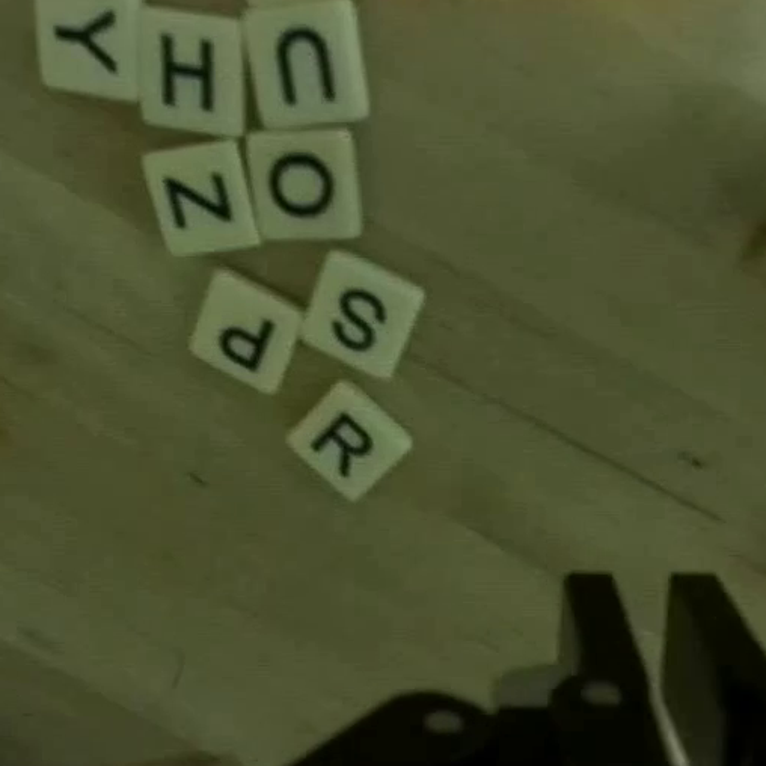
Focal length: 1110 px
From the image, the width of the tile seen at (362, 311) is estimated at 1.9 cm.
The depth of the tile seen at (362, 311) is 20.0 cm.
